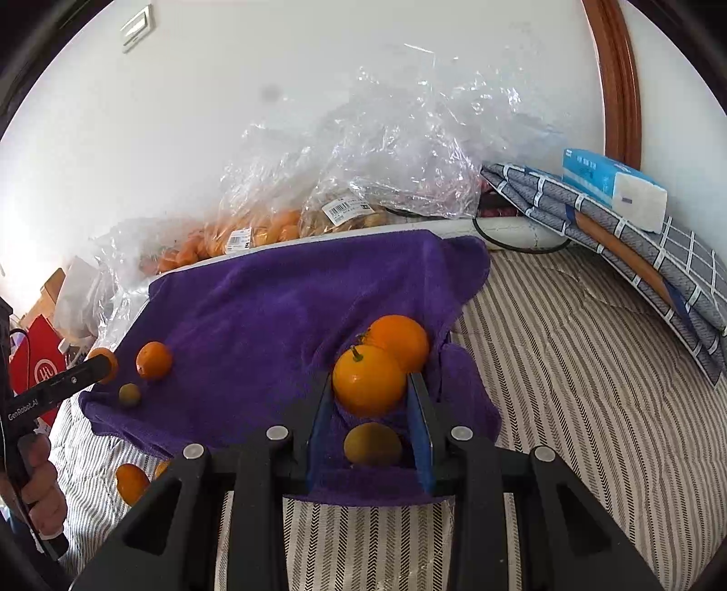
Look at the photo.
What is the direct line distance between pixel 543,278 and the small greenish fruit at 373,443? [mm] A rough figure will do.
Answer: About 205 millimetres.
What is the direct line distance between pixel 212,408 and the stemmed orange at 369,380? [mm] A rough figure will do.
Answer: About 147 millimetres.
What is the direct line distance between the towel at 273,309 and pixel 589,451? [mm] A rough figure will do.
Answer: About 266 millimetres.
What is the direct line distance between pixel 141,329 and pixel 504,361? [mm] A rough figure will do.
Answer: About 358 millimetres.
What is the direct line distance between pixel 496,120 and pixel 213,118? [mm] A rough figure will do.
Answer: About 412 millimetres.
